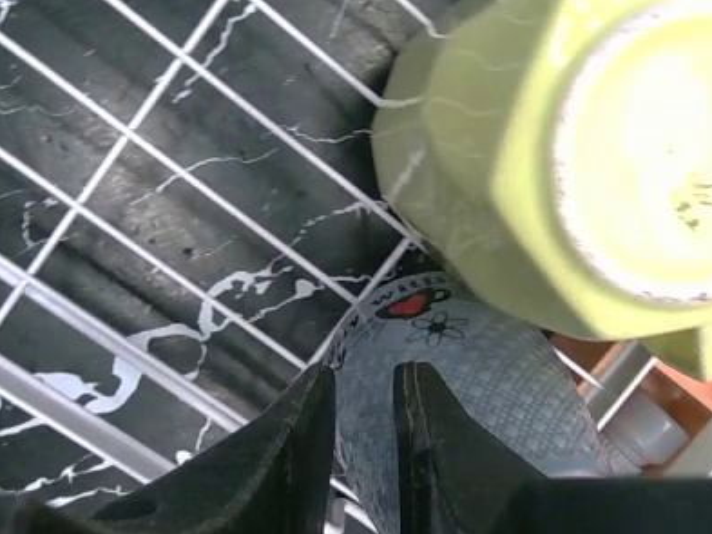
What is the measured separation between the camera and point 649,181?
0.108 metres

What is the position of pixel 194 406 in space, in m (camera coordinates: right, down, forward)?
(-0.061, 0.053, 0.274)

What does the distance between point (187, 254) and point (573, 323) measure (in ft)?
0.574

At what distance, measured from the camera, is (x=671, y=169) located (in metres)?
0.108

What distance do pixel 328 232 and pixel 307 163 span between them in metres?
0.026

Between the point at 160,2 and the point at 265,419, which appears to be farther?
the point at 160,2

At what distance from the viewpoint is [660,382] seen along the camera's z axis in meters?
0.256

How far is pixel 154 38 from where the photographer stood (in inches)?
9.73

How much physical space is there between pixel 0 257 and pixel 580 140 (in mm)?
202

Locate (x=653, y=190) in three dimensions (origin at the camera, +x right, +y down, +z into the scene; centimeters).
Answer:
(4.6, -1.2, 10.8)

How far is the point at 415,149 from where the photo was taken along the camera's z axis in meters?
0.148

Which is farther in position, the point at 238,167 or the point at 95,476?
the point at 95,476

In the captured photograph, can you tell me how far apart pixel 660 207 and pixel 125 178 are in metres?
0.196

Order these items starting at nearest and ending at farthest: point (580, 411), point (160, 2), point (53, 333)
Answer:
1. point (580, 411)
2. point (160, 2)
3. point (53, 333)

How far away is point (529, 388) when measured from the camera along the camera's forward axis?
0.151 metres

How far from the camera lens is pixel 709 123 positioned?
10.6 cm

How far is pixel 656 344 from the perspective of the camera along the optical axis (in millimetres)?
191

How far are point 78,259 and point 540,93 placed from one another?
203 millimetres

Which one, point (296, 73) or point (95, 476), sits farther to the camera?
point (95, 476)

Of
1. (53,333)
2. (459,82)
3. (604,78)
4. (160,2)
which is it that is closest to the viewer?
(604,78)

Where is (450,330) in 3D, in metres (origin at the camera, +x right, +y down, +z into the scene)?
(0.023, 0.015, 0.171)

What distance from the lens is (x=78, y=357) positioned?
26.8 centimetres

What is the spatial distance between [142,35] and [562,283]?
0.189 metres
